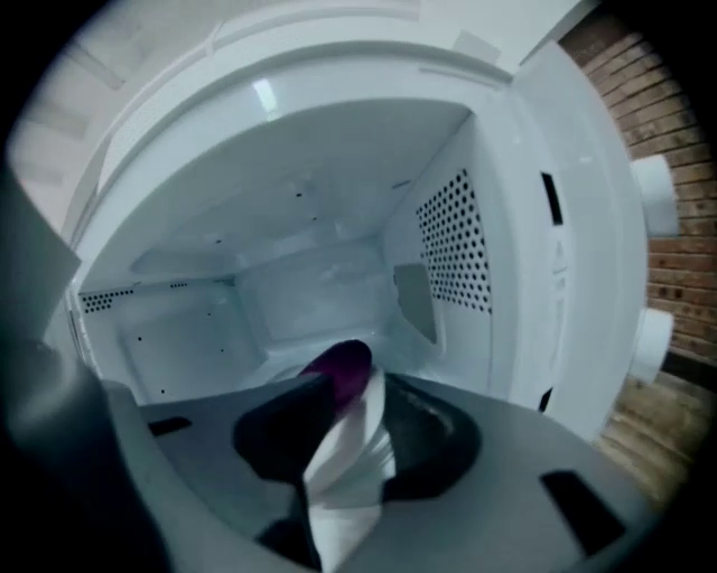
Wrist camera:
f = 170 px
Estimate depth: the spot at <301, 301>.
approx. 312 mm

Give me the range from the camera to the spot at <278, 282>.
approx. 307 mm

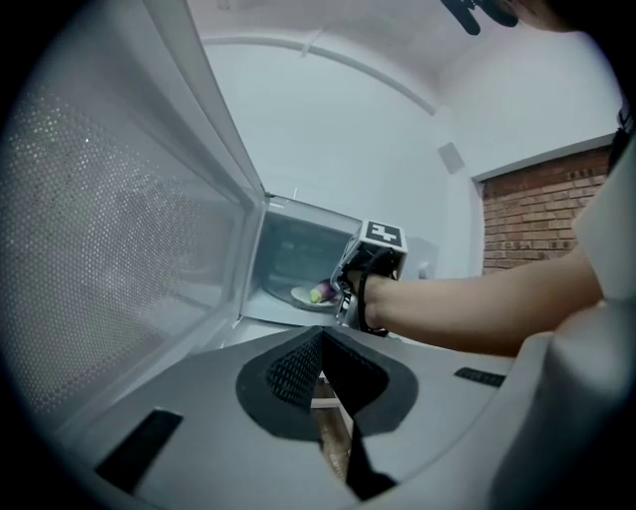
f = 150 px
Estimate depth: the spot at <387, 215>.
approx. 708 mm

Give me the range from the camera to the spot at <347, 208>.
approx. 651 mm

